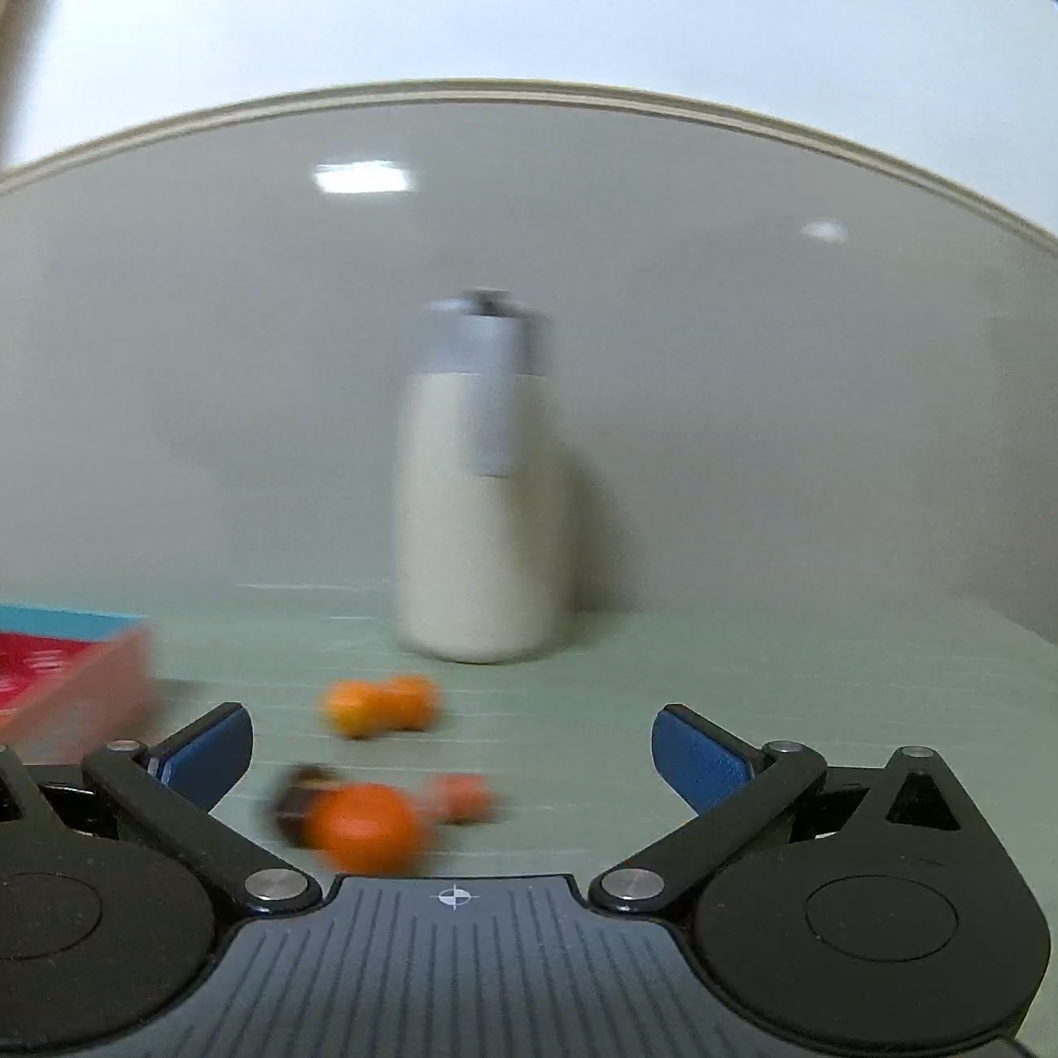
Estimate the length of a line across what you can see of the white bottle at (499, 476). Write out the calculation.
Real size ≈ 13.2 cm
Edges: (394, 476), (570, 476)
Size in pixels = 570 − 394 = 176 px
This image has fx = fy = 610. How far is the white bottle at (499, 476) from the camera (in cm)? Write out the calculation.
Depth = focal length × real size ÷ size in pixels = 610 × 13.2 ÷ 176 = 45.8 cm
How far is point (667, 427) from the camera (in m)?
0.55
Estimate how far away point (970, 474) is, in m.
0.54
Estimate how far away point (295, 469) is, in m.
0.57
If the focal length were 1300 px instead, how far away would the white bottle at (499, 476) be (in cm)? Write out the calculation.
Depth = focal length × real size ÷ size in pixels = 1300 × 13.2 ÷ 176 = 97.5 cm
